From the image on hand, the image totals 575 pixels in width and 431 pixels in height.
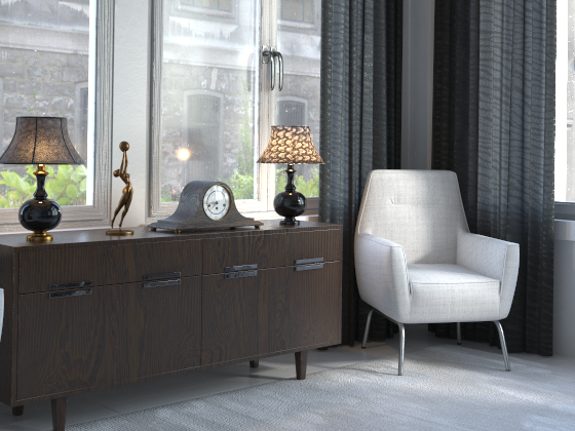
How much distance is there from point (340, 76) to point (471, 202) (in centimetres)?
89

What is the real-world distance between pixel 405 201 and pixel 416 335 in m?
0.74

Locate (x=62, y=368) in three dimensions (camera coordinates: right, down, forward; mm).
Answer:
(-702, 476, 2914)

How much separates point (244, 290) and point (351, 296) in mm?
973

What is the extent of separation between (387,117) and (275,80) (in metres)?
0.64

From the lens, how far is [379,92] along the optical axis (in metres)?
4.30

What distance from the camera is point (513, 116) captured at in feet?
13.4

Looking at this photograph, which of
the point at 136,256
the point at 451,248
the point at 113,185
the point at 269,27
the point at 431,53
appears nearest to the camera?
the point at 136,256

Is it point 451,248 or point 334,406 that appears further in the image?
point 451,248

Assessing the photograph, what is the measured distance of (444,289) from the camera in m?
3.74

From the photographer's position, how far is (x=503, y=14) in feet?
13.5

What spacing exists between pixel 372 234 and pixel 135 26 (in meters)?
1.45

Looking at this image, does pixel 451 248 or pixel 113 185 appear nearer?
pixel 113 185

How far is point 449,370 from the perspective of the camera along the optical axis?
3.81m

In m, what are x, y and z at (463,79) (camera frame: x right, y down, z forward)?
(0.85, -0.66, 4.35)

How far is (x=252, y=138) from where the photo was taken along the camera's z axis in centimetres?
402

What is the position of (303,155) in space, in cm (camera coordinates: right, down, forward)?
(6, -24, 357)

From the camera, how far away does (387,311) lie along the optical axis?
3.80m

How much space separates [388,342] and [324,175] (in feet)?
2.91

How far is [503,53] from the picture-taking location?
4118 mm

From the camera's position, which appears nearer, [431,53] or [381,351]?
[381,351]

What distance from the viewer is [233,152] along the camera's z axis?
156 inches

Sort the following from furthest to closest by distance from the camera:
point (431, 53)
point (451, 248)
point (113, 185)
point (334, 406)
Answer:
point (431, 53) > point (451, 248) > point (113, 185) > point (334, 406)
